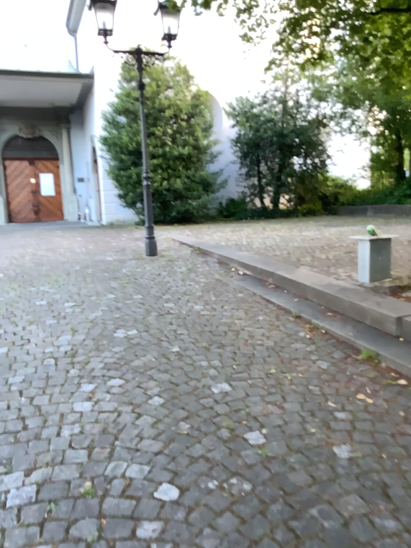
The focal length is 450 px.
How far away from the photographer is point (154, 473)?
188cm

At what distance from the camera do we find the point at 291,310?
13.7 ft

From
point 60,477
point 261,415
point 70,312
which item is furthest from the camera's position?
point 70,312

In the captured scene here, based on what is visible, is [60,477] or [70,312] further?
[70,312]

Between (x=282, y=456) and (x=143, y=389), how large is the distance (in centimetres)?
95

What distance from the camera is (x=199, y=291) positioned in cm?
492

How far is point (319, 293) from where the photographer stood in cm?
416

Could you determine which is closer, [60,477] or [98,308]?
[60,477]

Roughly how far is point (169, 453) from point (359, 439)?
0.89 metres

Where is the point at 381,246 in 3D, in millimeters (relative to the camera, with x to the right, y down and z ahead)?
(1629, -201, 4160)

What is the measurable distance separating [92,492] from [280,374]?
1.41m

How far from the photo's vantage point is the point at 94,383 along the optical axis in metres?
2.71

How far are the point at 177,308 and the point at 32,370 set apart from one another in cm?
162

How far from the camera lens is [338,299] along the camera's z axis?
153 inches

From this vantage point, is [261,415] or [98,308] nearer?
[261,415]

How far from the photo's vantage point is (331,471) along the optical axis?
188cm

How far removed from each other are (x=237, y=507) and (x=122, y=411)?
0.91 meters

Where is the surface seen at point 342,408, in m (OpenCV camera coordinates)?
(0.73, 0.74, 2.38)

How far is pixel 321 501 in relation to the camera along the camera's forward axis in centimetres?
170

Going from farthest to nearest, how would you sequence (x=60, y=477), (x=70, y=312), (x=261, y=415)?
(x=70, y=312) → (x=261, y=415) → (x=60, y=477)

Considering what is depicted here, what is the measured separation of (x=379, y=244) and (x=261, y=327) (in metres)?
1.42

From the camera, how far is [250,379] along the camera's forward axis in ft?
9.06

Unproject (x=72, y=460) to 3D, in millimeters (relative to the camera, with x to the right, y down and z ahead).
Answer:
(-580, 847, 1983)
